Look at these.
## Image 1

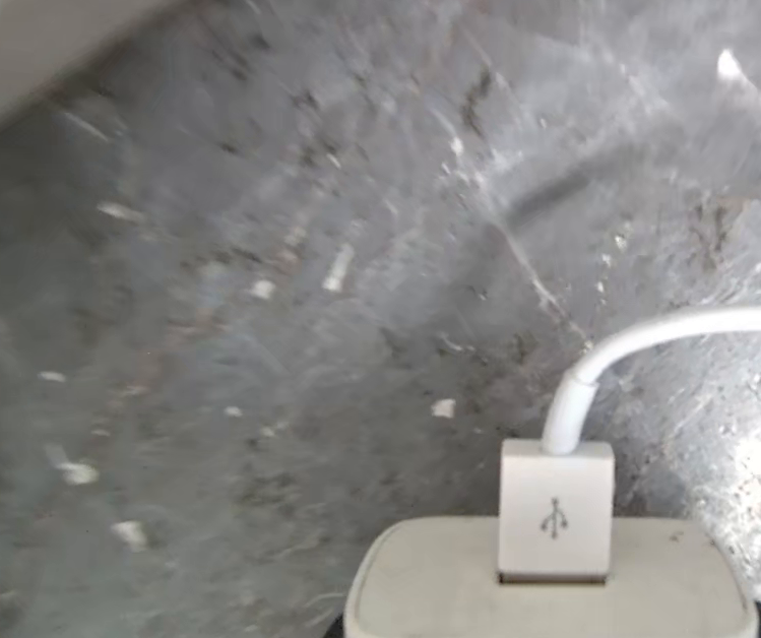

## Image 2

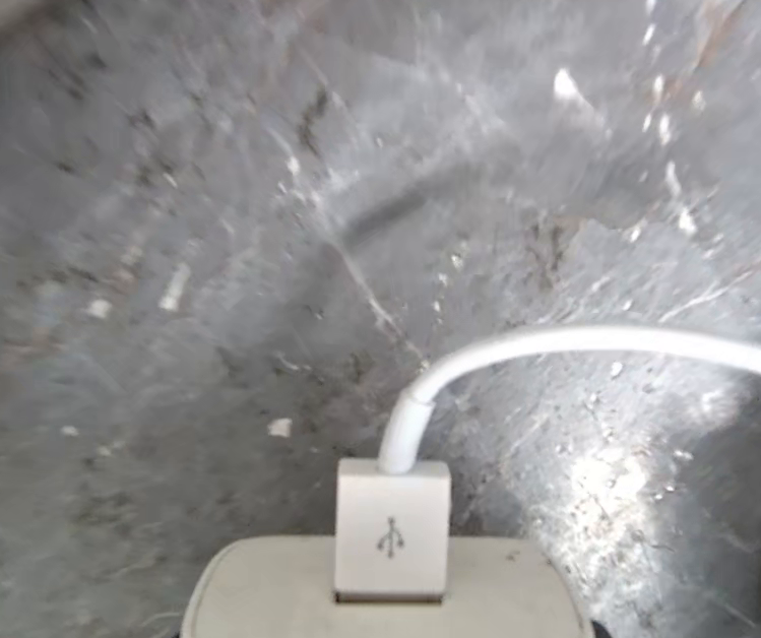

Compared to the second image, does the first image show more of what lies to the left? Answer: yes
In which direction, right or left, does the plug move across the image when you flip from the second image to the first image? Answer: right
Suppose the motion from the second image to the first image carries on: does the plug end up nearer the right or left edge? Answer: right
